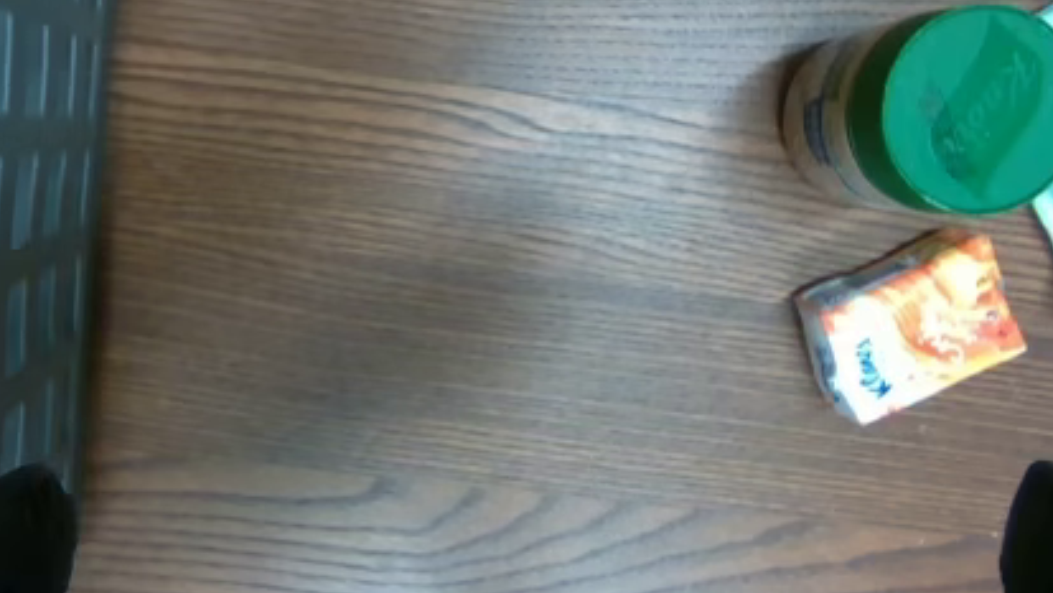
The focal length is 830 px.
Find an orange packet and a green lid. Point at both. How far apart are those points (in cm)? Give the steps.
Orange packet: at (906, 321), depth ~ 31.6 cm
Green lid: at (962, 95), depth ~ 23.8 cm
Gap across the image ~ 7.8 cm
Depth gap = 31.6 - 23.8 = 7.8 cm
Distance = sqrt(gap across the image**2 + depth gap**2) = sqrt(7.8**2 + 7.8**2) = 11.0 cm
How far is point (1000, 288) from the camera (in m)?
0.318
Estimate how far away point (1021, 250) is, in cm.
34.5
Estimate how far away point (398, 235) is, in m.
0.331
